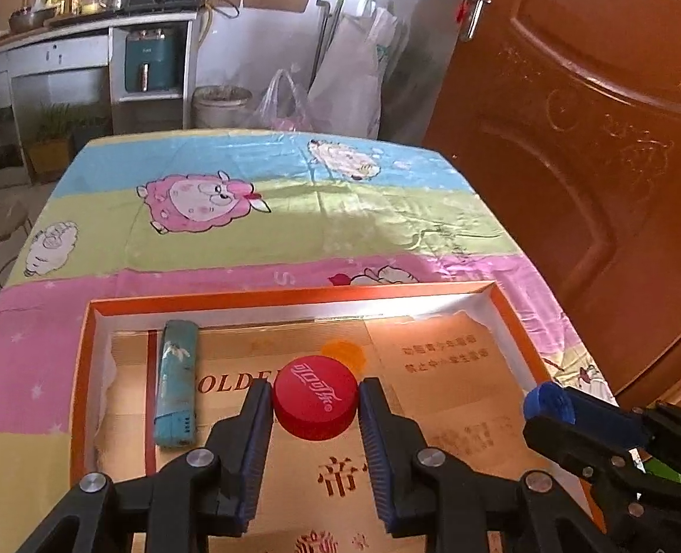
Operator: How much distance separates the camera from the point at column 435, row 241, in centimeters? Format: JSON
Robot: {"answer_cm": 36.7}
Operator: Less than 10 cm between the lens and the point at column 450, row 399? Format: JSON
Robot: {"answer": false}
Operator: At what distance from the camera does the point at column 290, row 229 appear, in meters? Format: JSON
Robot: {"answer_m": 0.322}
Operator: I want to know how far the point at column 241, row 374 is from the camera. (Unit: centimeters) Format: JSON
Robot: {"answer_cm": 20.8}
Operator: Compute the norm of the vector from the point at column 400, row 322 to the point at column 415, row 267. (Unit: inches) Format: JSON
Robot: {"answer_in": 3.0}
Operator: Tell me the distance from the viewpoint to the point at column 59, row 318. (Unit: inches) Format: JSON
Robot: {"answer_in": 7.8}
